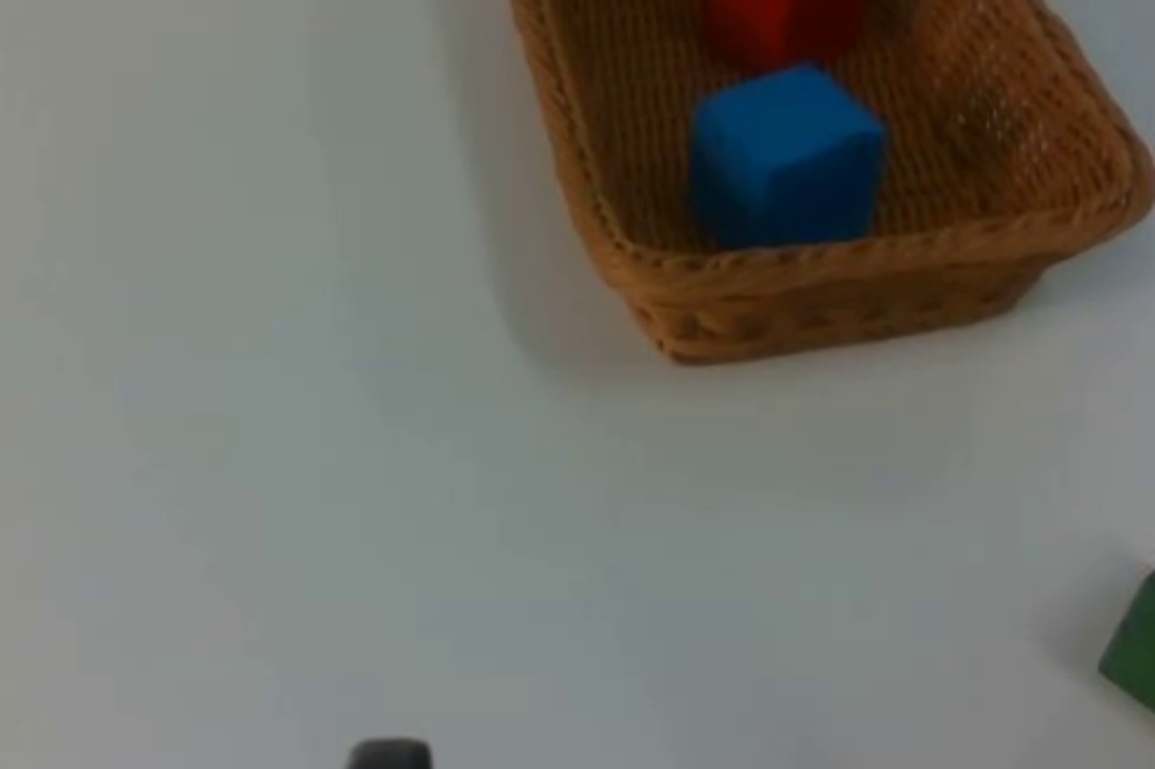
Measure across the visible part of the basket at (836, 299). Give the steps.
Real size ~ 19.9 cm
Edge pixels: (543, 120), (1063, 25)
Size in pixels = sqrt((1063 - 543)**2 + (120 - 25)**2) = 529 px
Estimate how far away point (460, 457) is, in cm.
50.8
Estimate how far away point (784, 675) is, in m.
0.45
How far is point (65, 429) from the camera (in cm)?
52.4
